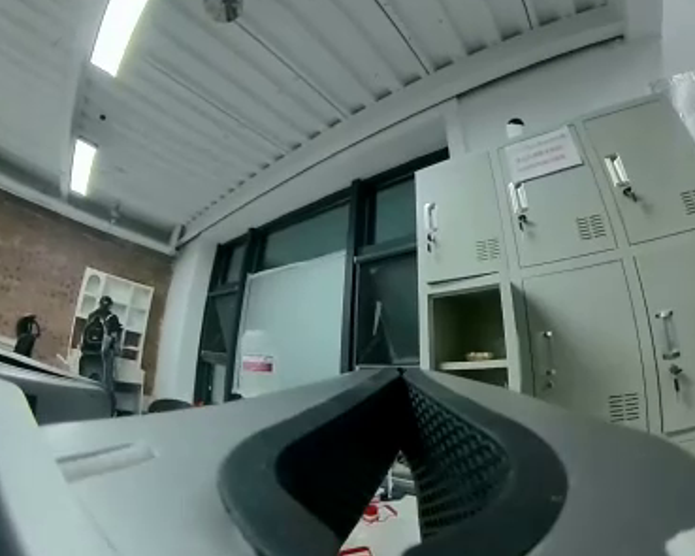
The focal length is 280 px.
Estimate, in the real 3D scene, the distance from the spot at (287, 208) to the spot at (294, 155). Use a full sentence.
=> Taking depth into account, the spot at (287, 208) and the spot at (294, 155) are 0.61 m apart.
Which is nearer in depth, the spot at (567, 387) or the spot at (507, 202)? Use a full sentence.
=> Comparing the spot at (567, 387) and the spot at (507, 202), the smaller distance from the camera belongs to the spot at (567, 387).
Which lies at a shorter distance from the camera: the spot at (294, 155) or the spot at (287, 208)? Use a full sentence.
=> Of the spot at (294, 155) and the spot at (287, 208), the shallower in depth is the spot at (294, 155).
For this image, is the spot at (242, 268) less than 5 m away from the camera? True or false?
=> true
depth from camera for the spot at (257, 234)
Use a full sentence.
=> Along the camera's viewing axis, the spot at (257, 234) is 3.43 m out.
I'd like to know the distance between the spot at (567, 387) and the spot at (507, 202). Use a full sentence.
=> The actual distance between the spot at (567, 387) and the spot at (507, 202) is close to 0.53 m.
